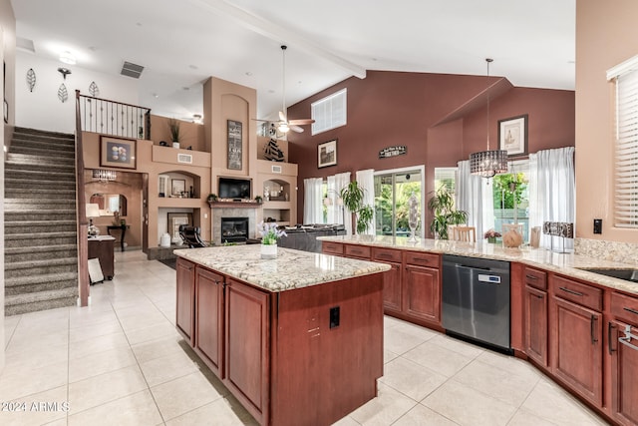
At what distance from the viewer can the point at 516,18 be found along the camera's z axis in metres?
3.41

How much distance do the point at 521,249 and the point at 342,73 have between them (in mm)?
7776

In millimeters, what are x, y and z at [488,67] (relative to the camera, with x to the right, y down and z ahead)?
(3115, -2668, 5430)

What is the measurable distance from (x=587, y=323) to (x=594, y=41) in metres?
2.39

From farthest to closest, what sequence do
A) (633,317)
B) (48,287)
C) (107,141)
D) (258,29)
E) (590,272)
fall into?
(107,141)
(258,29)
(48,287)
(590,272)
(633,317)

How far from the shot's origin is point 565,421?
188 cm

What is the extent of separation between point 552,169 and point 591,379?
5.11 meters

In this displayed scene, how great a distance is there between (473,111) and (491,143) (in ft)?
3.11

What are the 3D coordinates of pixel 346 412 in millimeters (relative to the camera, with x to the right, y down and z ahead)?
(176, 1280, 1901)

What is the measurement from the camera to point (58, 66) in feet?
28.3

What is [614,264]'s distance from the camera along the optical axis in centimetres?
221

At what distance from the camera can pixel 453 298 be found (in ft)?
9.80

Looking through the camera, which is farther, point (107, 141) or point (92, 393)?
point (107, 141)

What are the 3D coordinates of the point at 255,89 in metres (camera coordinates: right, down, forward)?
(-2.22, -4.33, 10.37)

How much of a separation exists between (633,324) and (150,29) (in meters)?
8.81

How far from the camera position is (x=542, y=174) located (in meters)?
5.90

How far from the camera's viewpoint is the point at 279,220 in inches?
469

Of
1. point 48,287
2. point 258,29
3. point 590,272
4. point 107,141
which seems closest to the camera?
point 590,272

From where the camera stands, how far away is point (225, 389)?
7.22 ft

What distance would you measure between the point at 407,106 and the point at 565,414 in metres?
7.18

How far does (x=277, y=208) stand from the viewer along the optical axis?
443 inches

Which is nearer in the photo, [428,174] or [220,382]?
[220,382]

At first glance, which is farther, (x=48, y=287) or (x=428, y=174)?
(x=428, y=174)
